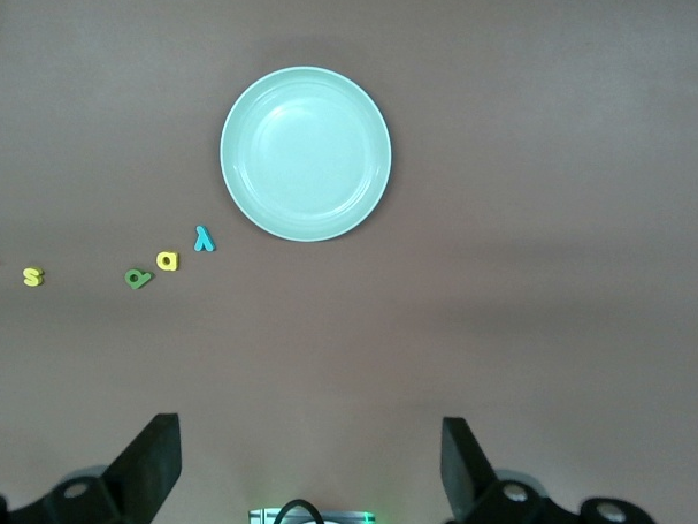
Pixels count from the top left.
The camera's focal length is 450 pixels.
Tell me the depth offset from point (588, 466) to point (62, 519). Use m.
-0.567 metres
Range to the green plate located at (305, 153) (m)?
0.534 metres
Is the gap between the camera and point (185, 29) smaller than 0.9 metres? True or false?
true
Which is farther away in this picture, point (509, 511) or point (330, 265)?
point (330, 265)
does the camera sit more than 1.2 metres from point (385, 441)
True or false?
false
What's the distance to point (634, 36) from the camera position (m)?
0.505 metres
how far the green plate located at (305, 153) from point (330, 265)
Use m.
0.144 metres
